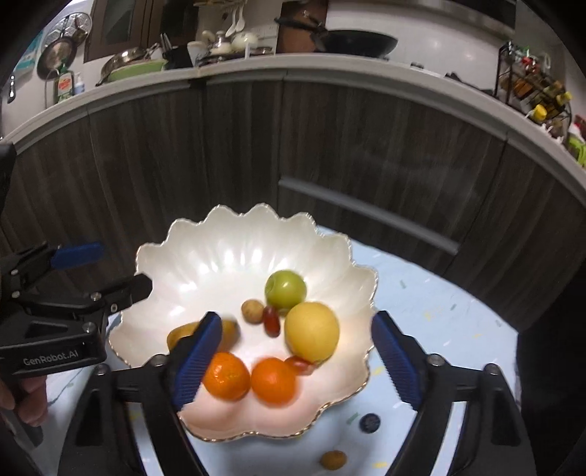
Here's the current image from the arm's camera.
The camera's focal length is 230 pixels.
Operator: which is nearer, the lemon near (312, 331) or the green apple near (286, 288)
Robot: The lemon.
Operator: need width of the lemon near (312, 331)
Robot: 5.4 cm.
Operator: What's the depth of the blueberry near (369, 423) in this frame?
Robot: 16.5 cm.
Operator: Between the pale blue table near (440, 311) and the dark red grape near (271, 321), what's closest to the camera?
Robot: The dark red grape.
Operator: What's the z-distance of the small tan fruit near (252, 311) from the camera?
Robot: 23.7 cm.
